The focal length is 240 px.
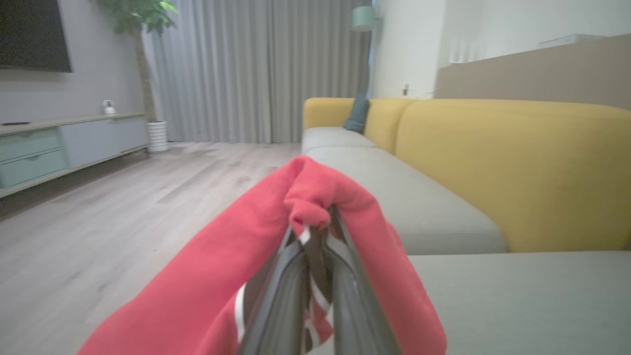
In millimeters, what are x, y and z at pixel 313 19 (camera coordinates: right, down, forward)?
(-23, -2325, 3263)

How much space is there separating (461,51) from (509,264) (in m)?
1.748

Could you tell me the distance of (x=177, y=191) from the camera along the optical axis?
1777mm

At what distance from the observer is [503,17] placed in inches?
55.53

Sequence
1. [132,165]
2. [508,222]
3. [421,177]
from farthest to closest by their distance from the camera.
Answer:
[132,165] → [421,177] → [508,222]

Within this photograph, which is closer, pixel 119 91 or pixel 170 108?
pixel 119 91

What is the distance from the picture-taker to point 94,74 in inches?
89.90

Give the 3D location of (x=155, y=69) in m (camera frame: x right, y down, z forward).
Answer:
(-2.278, -1.690, 3.346)

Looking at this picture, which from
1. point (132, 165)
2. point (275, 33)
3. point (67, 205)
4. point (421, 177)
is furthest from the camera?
point (275, 33)

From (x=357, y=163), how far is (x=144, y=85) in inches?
115.00

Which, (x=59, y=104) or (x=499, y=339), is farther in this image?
(x=59, y=104)

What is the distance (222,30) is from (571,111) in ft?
12.593

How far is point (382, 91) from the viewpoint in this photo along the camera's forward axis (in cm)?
290.2

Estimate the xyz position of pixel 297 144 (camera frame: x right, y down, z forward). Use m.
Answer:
(-0.276, -0.658, 3.604)

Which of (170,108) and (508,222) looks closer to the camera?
(508,222)

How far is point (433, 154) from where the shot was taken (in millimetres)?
1152

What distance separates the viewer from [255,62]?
338.6 centimetres

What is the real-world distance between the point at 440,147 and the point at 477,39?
114.7cm

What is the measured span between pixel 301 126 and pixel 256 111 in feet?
2.341

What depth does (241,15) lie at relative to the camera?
10.490 feet

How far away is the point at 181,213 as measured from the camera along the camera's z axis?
1.455m

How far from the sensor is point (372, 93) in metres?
3.321

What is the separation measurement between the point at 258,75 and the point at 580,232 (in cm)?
366.6
